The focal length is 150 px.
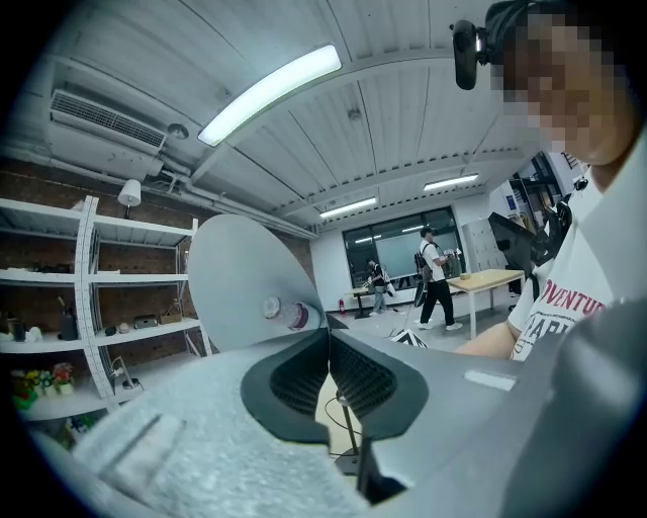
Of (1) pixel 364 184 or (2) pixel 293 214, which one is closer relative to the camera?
(1) pixel 364 184

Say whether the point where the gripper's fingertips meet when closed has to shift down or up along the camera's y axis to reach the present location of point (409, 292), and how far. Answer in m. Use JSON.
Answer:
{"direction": "down", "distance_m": 0.977}

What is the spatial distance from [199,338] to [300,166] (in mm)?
2697

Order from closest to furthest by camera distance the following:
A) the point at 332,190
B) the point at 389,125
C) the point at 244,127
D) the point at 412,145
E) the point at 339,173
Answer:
the point at 244,127, the point at 389,125, the point at 412,145, the point at 339,173, the point at 332,190

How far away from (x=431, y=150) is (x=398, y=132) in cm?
79.2

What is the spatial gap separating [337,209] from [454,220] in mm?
3603

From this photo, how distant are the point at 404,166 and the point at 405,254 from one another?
2645 mm

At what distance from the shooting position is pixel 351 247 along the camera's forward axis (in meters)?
4.710

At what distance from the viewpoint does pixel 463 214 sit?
3.292m

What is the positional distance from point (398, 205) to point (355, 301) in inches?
121.06

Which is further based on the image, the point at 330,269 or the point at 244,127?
the point at 330,269

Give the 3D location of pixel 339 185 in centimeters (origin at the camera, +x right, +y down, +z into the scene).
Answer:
(28.0, -133.8, 269.4)

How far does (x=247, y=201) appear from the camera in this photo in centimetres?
266.9

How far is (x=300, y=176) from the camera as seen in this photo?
228.2cm

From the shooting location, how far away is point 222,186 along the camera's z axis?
2.014 meters

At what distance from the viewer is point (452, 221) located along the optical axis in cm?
366.4

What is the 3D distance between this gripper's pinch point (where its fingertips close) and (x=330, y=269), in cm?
460.1

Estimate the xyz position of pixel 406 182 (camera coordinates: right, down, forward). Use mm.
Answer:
(1773, -1599, 2852)

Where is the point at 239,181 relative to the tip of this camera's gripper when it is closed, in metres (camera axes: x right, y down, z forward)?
(-1.312, -1.212, 1.915)

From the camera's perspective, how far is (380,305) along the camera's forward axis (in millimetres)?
3783

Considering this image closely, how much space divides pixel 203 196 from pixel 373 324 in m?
3.744

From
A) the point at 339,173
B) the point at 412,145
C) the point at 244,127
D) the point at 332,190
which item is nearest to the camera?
the point at 244,127

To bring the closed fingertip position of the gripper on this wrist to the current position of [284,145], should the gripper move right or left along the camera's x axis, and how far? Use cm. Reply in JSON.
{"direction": "left", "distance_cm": 48.6}

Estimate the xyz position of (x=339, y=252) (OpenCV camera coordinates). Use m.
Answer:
(0.460, -0.142, 4.659)

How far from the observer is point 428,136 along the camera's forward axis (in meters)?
1.519

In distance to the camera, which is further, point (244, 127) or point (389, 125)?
point (389, 125)

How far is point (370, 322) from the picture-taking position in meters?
3.204
